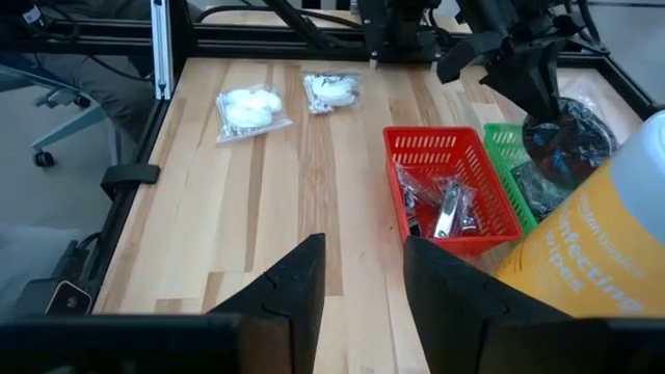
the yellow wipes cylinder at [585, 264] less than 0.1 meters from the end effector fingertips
no
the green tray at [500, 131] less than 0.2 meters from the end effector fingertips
no
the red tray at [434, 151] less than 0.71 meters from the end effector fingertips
yes
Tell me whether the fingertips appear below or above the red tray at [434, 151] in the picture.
below
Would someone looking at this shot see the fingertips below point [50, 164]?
yes
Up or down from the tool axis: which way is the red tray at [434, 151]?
down
